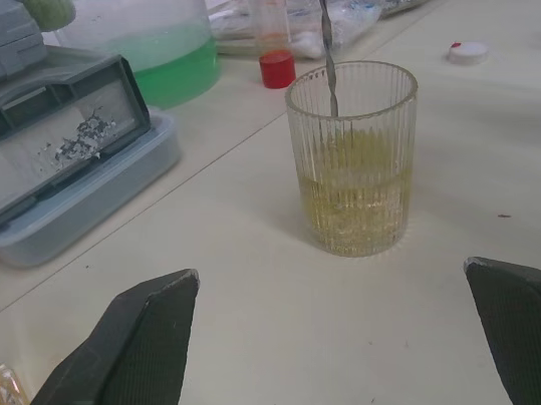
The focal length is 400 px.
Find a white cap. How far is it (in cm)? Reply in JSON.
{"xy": [464, 52], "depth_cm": 40.5}
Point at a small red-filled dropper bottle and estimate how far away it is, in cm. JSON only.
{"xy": [272, 27], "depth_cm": 39.7}
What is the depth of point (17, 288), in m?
0.279
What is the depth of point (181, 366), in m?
0.084
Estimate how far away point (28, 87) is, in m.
0.258
